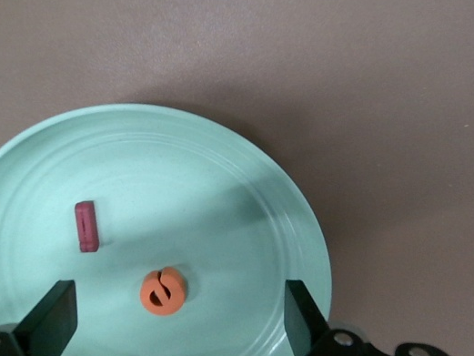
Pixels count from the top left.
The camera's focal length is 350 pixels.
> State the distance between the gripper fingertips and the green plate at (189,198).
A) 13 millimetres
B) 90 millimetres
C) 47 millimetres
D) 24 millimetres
C) 47 millimetres
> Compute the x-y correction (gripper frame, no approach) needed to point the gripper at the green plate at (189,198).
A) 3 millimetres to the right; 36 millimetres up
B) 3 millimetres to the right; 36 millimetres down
A) 3 millimetres to the right; 36 millimetres up
